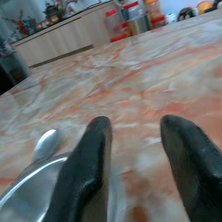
Q: Give the depth of the spoon seen at x=45, y=144 relative to the camera.
[1] 27.5 centimeters [2] 6.5 centimeters [3] 13.4 centimeters [4] 56.4 centimeters
A: 1
Q: Please tell me the depth of point x=201, y=65 as seen from the camera.
[1] 17.3 centimeters [2] 62.6 centimeters [3] 119.0 centimeters [4] 32.9 centimeters
A: 4
Q: What's the depth of point x=205, y=56 in this frame?
[1] 16.5 centimeters [2] 36.0 centimeters
A: 2
Q: What is the depth value of point x=115, y=53?
[1] 36.1 centimeters [2] 64.6 centimeters
A: 2
